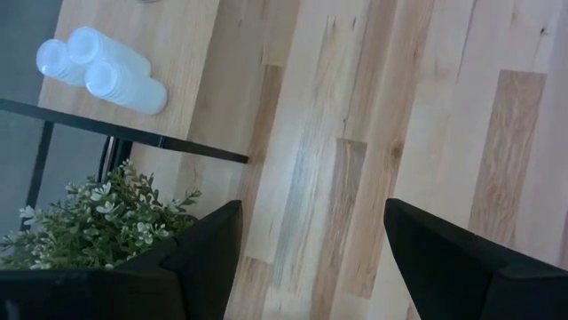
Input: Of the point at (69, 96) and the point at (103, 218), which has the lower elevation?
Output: point at (69, 96)
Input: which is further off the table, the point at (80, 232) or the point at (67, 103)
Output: point at (80, 232)
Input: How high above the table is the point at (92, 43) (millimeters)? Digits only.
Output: 204
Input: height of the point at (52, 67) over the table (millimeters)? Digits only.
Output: 205
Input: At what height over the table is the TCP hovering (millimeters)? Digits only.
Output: 266
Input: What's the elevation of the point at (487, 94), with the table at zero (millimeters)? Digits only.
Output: 0
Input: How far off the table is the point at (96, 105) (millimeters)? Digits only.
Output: 144
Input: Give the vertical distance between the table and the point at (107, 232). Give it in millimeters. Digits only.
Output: 169
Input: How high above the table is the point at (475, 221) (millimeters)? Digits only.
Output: 0
